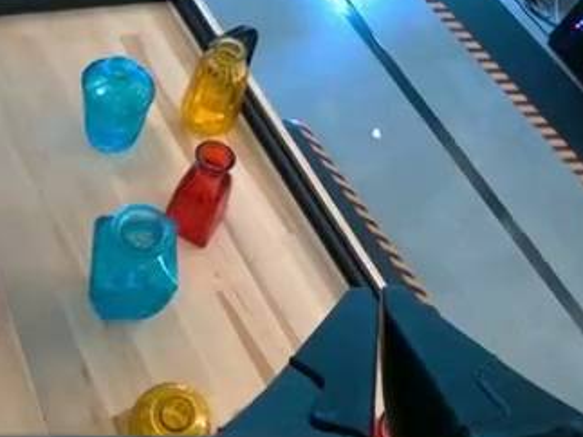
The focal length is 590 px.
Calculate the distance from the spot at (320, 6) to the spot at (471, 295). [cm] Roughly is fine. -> 132 cm
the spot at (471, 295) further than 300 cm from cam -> Nope
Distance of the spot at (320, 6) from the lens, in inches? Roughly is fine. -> 94 in
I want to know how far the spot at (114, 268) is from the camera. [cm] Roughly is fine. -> 46 cm
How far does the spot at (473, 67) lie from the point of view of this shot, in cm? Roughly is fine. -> 251 cm
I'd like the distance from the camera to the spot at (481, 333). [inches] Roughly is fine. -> 69 in
